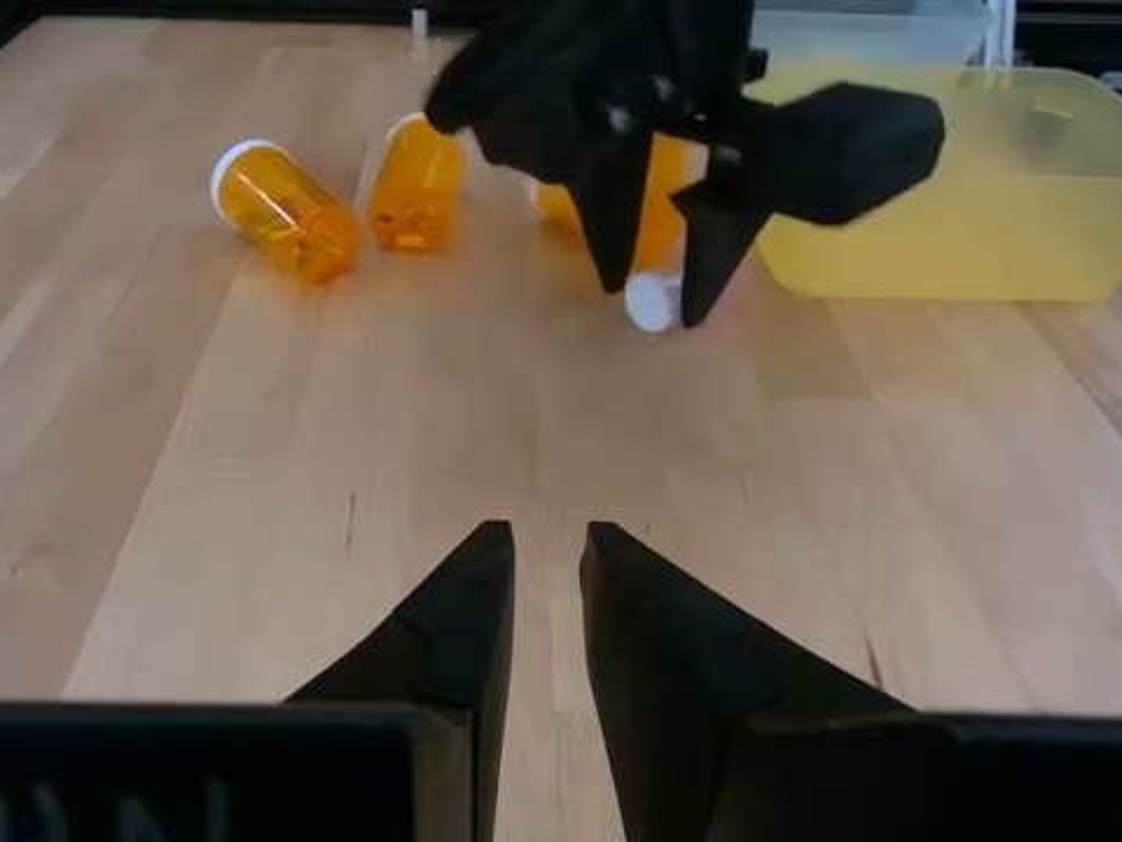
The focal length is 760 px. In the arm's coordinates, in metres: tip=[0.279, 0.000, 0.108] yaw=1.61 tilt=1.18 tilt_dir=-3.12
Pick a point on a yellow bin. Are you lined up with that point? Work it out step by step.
Yellow bin: pixel (1069, 178)
Where the gripper would land if lowered vertically: below the picture
Error right in the picture: about 0.238 m
Error up in the picture: about 0.236 m
Picture right, in the arm's axes = (cos(yaw), sin(yaw)) = (cos(1.61), sin(1.61)) = (-0.039, 0.999)
Picture up, in the arm's axes = (-sin(yaw), cos(yaw)) = (-0.999, -0.039)
Move = error right * picture right + error up * picture up = 0.238 * (-0.039, 0.999) + 0.236 * (-0.999, -0.039) = (-0.245, 0.229) m
Target = tip + move = (0.279, 0.000) + (-0.245, 0.229) = (0.034, 0.229) m
Distance to move = sqrt((-0.245)^2 + 0.229^2) = 0.335 m
Lined up (within 0.02 m)? 0.335 >= 0.02, so no
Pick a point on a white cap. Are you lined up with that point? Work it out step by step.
White cap: pixel (653, 288)
Where the gripper would land if lowered vertically: below the picture
Error right in the picture: about 0.069 m
Error up in the picture: about 0.221 m
Picture right, in the arm's axes = (cos(yaw), sin(yaw)) = (cos(1.61), sin(1.61)) = (-0.039, 0.999)
Picture up, in the arm's axes = (-sin(yaw), cos(yaw)) = (-0.999, -0.039)
Move = error right * picture right + error up * picture up = 0.069 * (-0.039, 0.999) + 0.221 * (-0.999, -0.039) = (-0.223, 0.060) m
Target = tip + move = (0.279, 0.000) + (-0.223, 0.060) = (0.056, 0.060) m
Distance to move = sqrt((-0.223)^2 + 0.060^2) = 0.231 m
Lined up (within 0.02 m)? 0.231 >= 0.02, so no
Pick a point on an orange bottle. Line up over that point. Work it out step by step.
Orange bottle: pixel (274, 202)
Where the gripper would land if lowered vertically: below the picture
Error right in the picture: about -0.104 m
Error up in the picture: about 0.261 m
Picture right, in the arm's axes = (cos(yaw), sin(yaw)) = (cos(1.61), sin(1.61)) = (-0.039, 0.999)
Picture up, in the arm's axes = (-sin(yaw), cos(yaw)) = (-0.999, -0.039)
Move = error right * picture right + error up * picture up = -0.104 * (-0.039, 0.999) + 0.261 * (-0.999, -0.039) = (-0.257, -0.114) m
Target = tip + move = (0.279, 0.000) + (-0.257, -0.114) = (0.022, -0.114) m
Distance to move = sqrt((-0.257)^2 + (-0.114)^2) = 0.281 m
Lined up before moving (within 0.02 m)? 0.281 >= 0.02, so no
